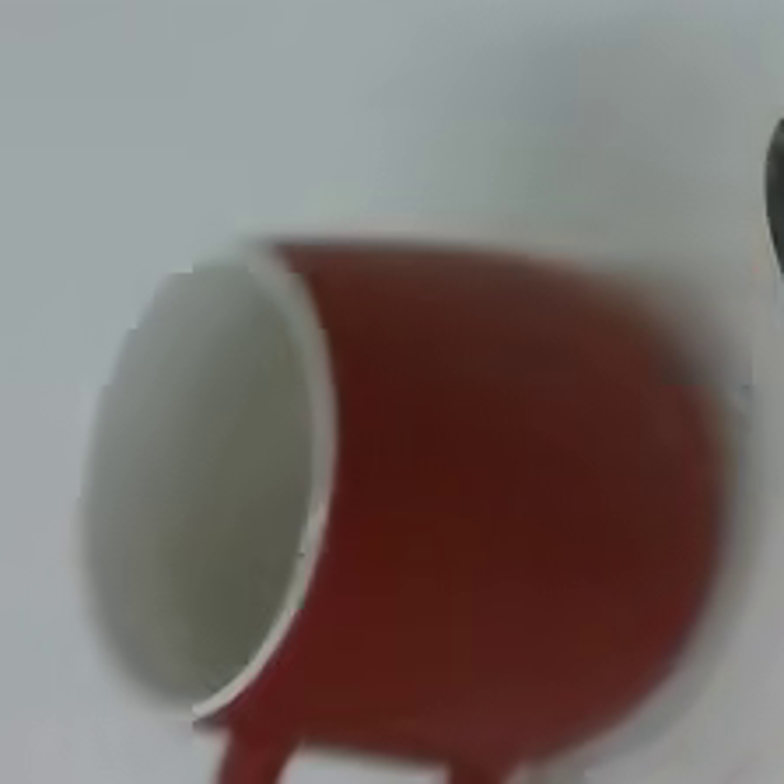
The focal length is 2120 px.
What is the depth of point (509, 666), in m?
0.35
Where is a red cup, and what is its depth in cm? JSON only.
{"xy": [404, 481], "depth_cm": 33.0}
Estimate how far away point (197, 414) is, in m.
0.38
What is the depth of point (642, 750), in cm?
38.5
